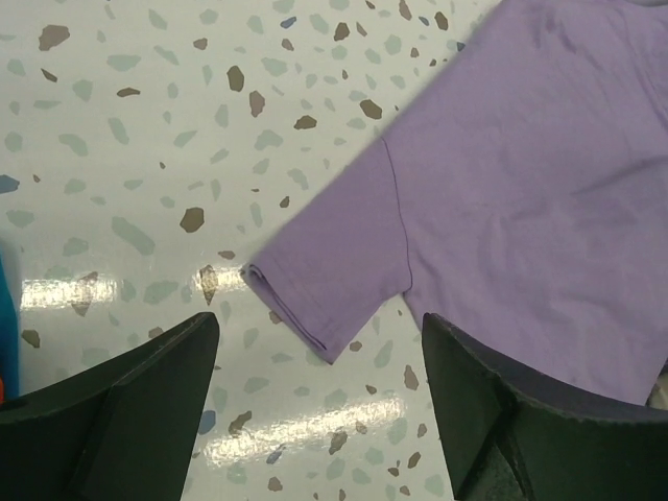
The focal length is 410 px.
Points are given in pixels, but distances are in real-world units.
Euclidean distance the spot at [5, 189] to the spot at [238, 17]: 20.1 cm.
Euclidean distance the spot at [213, 254] to the spot at [263, 458]: 14.4 cm.
Euclidean distance the spot at [551, 363] to the spot at [382, 319]: 18.5 cm.
